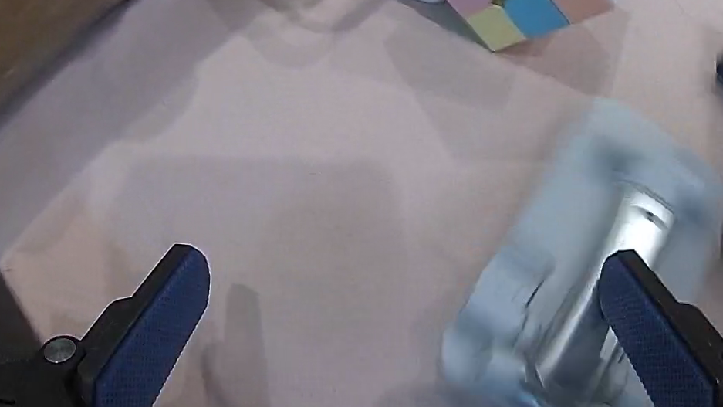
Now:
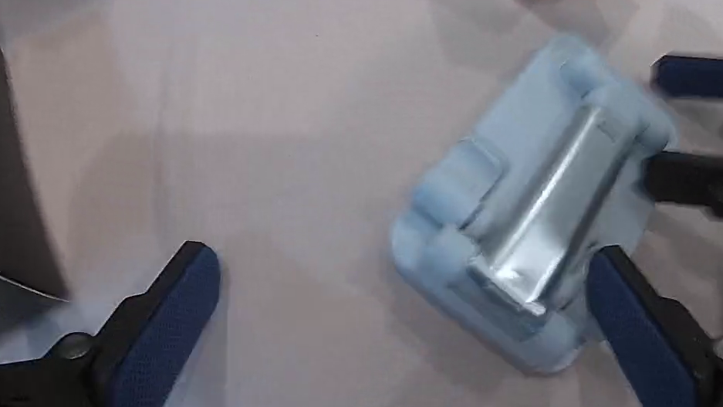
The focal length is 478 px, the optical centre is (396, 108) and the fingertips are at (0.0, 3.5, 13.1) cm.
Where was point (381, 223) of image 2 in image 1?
[432, 362]
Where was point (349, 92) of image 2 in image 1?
[363, 232]
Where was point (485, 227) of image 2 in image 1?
[535, 334]
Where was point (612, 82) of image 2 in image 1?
[643, 150]
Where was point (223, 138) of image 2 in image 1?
[253, 319]
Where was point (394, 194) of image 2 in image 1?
[440, 330]
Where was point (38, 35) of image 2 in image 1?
[26, 239]
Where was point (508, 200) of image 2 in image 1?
[555, 301]
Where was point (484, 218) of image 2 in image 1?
[533, 325]
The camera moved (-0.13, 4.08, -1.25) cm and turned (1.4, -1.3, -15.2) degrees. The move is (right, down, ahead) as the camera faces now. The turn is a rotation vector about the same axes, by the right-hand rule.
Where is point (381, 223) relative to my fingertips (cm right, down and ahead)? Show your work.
In image 1: (432, 362)
Lens distortion: too large to triangulate
Depth by eye ≈ 13.1 cm
Right of the camera = (x − centre x) × depth ÷ focal length = (381 − 396) × 13.1 ÷ 478 = -0.4 cm
Down from the camera = (y − centre y) × depth ÷ focal length = (223 − 108) × 13.1 ÷ 478 = 3.2 cm
From the fingertips = (right, down, depth) − fingertips = (-0.4, 3.2, 13.1) − (0.0, 3.5, 13.1) = (-0.4, -0.3, 0.0) cm
Would the fingertips close on that exact spot? yes
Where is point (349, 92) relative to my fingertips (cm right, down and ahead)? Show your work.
In image 1: (363, 232)
Lens distortion: small
With the camera's turn undone = (363, 232) rotated by (-1.4, 1.3, 15.2) degrees = (341, 232)
Disparity in y = 232 − 92 = 140 px
Pixels from centre = 232 − 108 = 124 px
Depth = (focal length × move down − pixels from centre × move ahead) ÷ disparity = (478 × 4.08 − 124 × (-1.25)) ÷ 140 = (1950.24 − (-155)) ÷ 140 = 2105.24 ÷ 140 = 15.0 cm
Right of the camera = (x − centre x) × depth ÷ focal length = (349 − 396) × 15.0 ÷ 478 = -1.5 cm
Down from the camera = (y − centre y) × depth ÷ focal length = (92 − 108) × 15.0 ÷ 478 = -0.5 cm
From the fingertips = (right, down, depth) − fingertips = (-1.5, -0.5, 15.0) − (0.0, 3.5, 13.1) = (-1.5, -4.0, 1.9) cm
Would the fingertips close on that exact spot? no
